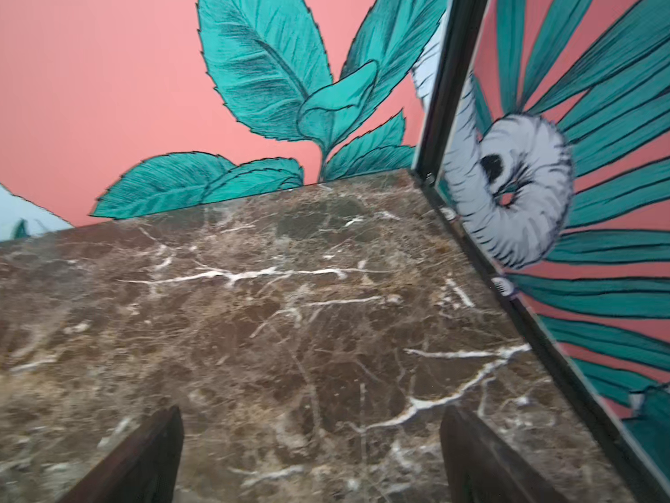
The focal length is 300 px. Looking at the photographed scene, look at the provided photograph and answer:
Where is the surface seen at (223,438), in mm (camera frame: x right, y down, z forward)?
(-94, 144, 242)

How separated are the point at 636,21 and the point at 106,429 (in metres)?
0.515

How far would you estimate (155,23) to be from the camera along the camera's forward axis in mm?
306

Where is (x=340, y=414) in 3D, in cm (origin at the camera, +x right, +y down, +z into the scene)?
(0.3, 12.9, 25.9)

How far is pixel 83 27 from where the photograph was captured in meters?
0.291

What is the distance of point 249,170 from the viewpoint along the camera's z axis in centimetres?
44.8

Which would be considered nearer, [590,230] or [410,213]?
[590,230]

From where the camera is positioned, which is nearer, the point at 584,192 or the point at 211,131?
the point at 584,192

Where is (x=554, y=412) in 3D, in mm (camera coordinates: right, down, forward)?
(181, 124, 268)

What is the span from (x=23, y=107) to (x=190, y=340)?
0.326 meters

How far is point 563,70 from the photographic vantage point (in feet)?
0.988

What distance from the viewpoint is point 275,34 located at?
0.344 meters

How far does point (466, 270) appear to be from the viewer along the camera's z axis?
366 mm

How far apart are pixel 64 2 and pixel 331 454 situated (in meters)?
0.468

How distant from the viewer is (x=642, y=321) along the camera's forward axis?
10.88 inches

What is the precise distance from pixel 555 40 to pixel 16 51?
54.3cm

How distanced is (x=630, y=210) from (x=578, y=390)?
0.169 meters

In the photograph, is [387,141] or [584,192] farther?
[387,141]

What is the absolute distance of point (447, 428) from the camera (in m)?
0.096

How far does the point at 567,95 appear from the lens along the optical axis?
0.301 meters

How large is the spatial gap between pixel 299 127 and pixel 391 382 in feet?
1.074
